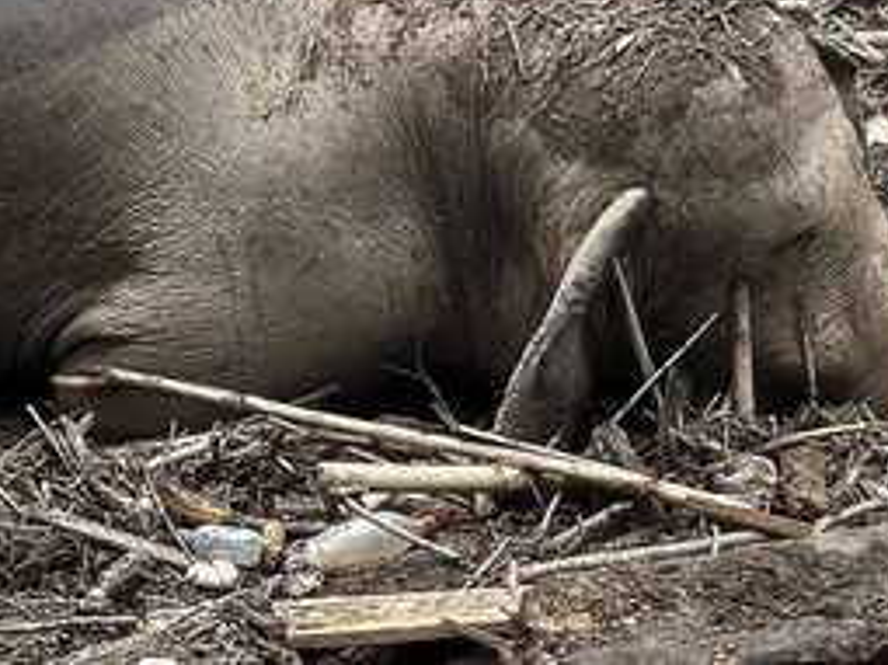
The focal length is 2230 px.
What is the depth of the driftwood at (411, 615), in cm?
351.0
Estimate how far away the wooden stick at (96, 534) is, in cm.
402.0
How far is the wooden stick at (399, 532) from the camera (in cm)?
397.1
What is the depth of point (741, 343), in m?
5.07
